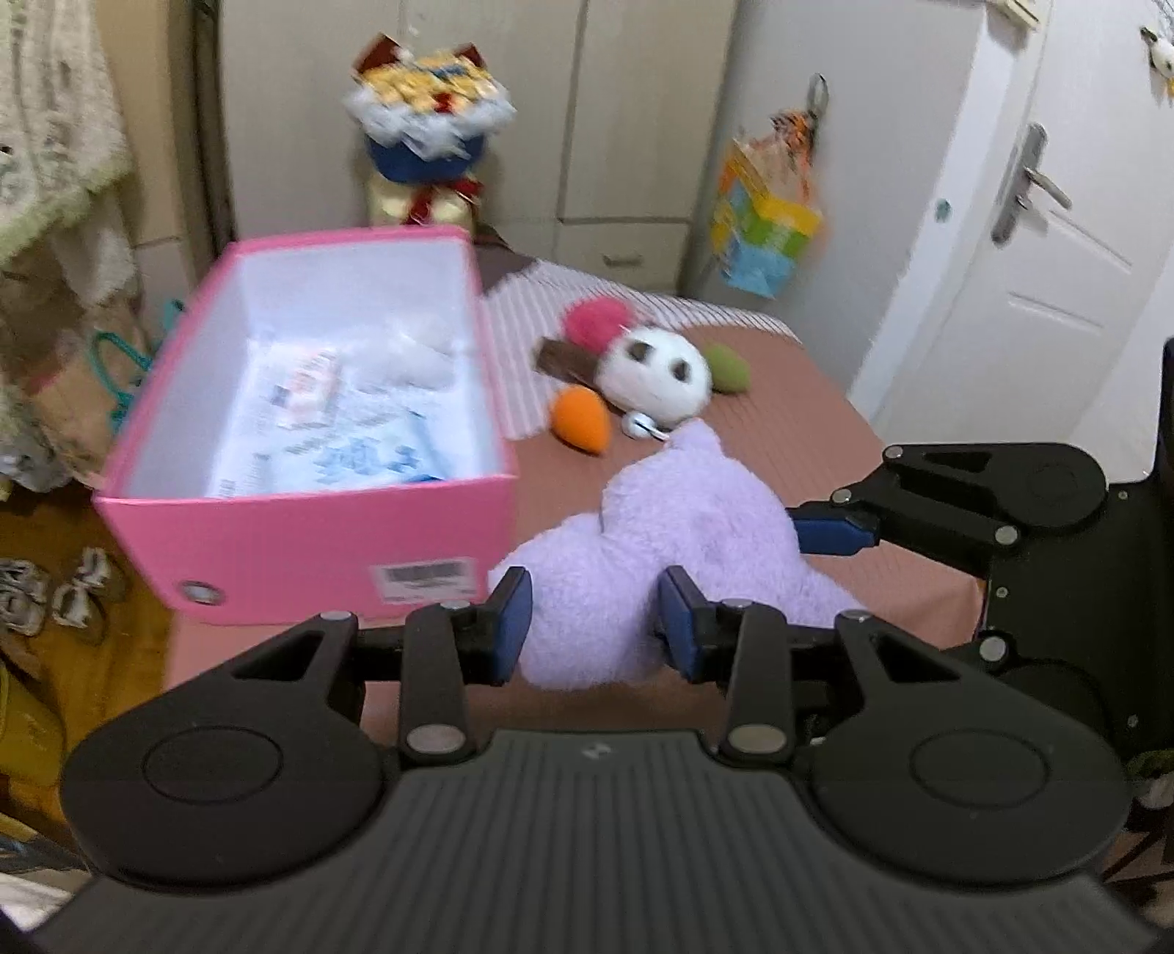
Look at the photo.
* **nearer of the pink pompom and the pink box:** pink box
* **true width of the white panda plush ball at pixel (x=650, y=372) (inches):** 3.5
